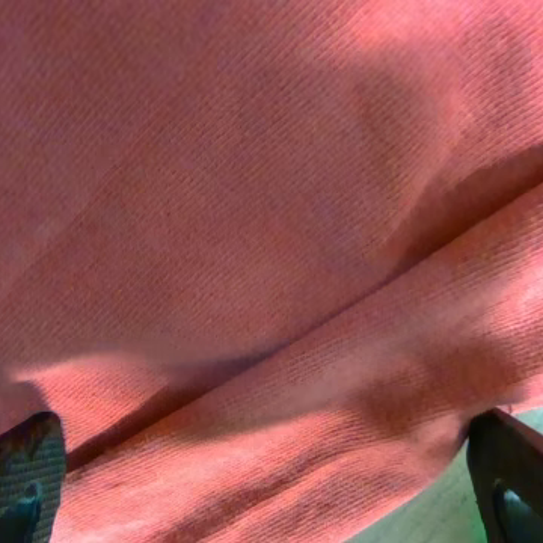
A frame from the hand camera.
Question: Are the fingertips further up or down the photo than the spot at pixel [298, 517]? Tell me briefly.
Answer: In the photo, the fingertips appear further up.

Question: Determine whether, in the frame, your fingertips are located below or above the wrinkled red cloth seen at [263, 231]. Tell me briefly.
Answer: The fingertips appear below the wrinkled red cloth seen at [263, 231] in the frame.

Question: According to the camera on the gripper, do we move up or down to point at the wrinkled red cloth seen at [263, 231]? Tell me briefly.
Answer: Up from the camera's view.

